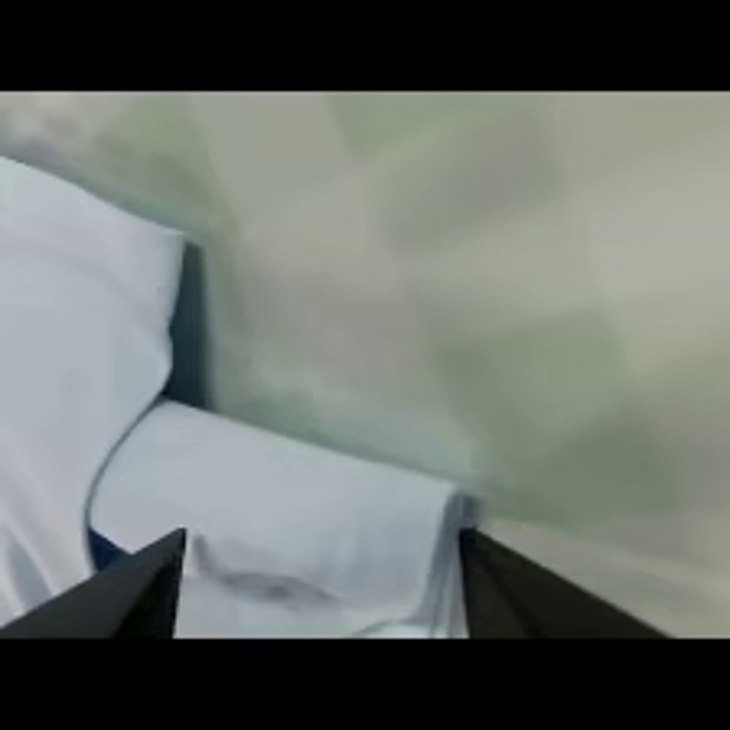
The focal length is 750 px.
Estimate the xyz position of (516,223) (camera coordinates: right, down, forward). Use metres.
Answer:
(0.038, -0.034, 0.141)

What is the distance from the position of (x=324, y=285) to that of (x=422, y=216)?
3.3 centimetres

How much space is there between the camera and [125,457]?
22.7 centimetres

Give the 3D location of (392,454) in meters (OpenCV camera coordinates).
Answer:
(0.019, 0.012, 0.190)

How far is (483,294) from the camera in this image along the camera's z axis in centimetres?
15.1

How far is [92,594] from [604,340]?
11.0 centimetres

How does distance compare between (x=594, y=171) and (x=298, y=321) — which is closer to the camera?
(x=594, y=171)

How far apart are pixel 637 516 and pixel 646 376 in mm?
32

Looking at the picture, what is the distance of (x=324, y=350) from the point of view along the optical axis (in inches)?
7.52

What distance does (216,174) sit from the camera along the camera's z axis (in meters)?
0.191

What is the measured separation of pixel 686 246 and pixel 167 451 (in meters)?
0.147

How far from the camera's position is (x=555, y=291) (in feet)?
0.463

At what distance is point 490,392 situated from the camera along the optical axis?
0.160 meters

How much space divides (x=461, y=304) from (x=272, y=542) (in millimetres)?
82

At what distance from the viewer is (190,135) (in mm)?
193

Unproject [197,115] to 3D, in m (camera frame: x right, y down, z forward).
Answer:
(-0.030, -0.073, 0.189)

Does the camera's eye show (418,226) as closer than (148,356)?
Yes

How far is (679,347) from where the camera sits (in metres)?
0.130

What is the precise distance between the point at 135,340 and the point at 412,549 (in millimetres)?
107

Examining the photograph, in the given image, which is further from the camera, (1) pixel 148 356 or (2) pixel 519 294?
(1) pixel 148 356

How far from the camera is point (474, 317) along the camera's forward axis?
0.508ft
